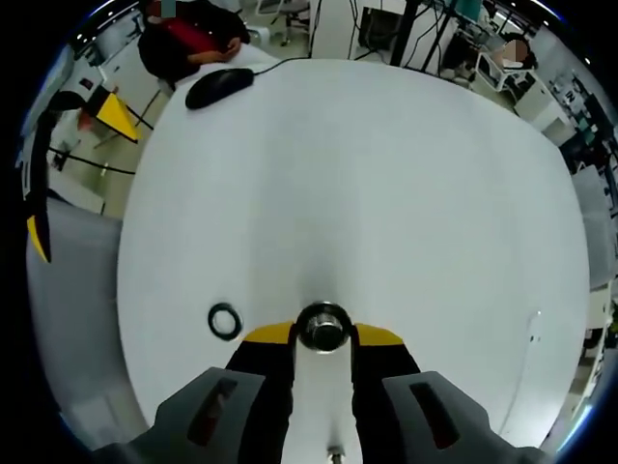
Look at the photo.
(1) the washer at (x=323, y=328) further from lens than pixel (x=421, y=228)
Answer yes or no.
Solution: No.
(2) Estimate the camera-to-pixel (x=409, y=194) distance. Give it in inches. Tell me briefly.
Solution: The camera sees pixel (x=409, y=194) at a depth of 7.5 inches.
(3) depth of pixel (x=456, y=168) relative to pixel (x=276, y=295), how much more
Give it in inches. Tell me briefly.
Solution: Taking pixel (x=276, y=295) as the reference, pixel (x=456, y=168) is farther away by 1.4 inches.
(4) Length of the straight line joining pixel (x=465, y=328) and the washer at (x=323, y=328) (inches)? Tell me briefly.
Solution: Measured point to point, pixel (x=465, y=328) and the washer at (x=323, y=328) are 6.5 inches apart.
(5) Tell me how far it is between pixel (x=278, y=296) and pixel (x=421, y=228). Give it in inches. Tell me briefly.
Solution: Measured in 3D, the distance from pixel (x=278, y=296) to pixel (x=421, y=228) is 5.8 inches.
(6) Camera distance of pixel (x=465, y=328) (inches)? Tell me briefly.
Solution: The depth of pixel (x=465, y=328) is 6.1 inches.
